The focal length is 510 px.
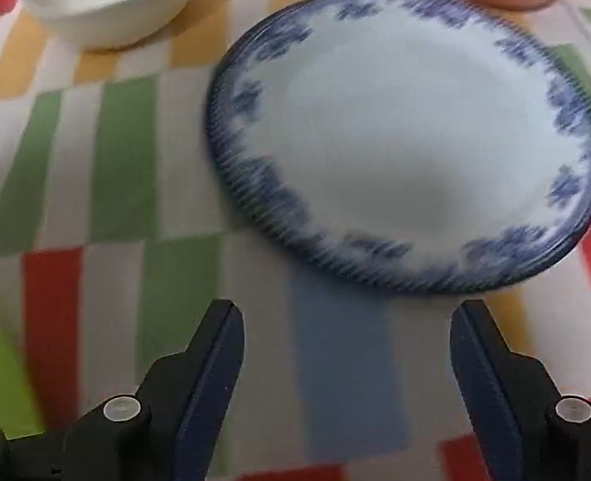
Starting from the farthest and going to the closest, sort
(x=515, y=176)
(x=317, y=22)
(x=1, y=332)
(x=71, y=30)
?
(x=317, y=22)
(x=71, y=30)
(x=515, y=176)
(x=1, y=332)

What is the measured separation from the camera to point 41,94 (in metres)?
0.281

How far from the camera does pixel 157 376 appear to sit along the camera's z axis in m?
0.088

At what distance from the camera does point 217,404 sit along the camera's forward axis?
9.4 centimetres

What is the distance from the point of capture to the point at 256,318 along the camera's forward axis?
21.1 centimetres

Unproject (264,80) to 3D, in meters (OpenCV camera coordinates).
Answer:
(-0.017, -0.085, 0.266)

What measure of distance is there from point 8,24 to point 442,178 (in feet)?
1.090

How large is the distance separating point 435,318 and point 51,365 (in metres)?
0.166

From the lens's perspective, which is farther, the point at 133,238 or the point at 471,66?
the point at 471,66

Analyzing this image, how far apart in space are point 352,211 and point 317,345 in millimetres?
65

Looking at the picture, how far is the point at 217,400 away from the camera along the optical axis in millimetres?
94

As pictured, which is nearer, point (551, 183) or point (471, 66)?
point (551, 183)

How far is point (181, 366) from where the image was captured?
0.297 ft

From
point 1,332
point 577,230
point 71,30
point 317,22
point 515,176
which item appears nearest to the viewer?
point 1,332

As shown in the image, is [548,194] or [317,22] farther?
[317,22]

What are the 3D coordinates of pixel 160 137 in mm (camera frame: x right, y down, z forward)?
(-72, -53, 260)

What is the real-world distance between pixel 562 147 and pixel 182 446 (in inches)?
9.49

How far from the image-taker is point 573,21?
306mm

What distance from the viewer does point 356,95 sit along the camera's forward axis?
0.884 feet

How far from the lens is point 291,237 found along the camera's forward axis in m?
0.214

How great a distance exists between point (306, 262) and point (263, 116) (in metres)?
0.081

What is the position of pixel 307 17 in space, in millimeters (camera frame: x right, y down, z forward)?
(6, -135, 290)

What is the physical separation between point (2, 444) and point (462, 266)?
18.3 centimetres
